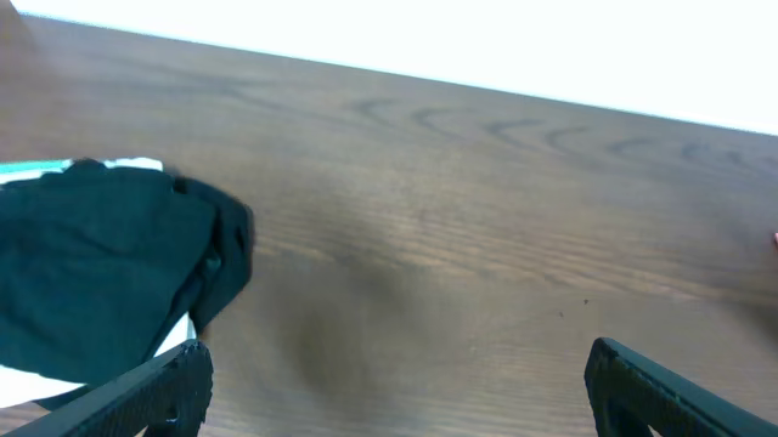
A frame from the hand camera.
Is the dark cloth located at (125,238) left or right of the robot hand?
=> Confirmed: left.
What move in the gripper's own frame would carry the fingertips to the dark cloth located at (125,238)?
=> You'd move 7.9 in to the left, 2.8 in down and 7.4 in forward.
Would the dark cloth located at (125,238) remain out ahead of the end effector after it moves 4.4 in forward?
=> yes
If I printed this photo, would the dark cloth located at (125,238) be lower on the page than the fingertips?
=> No.
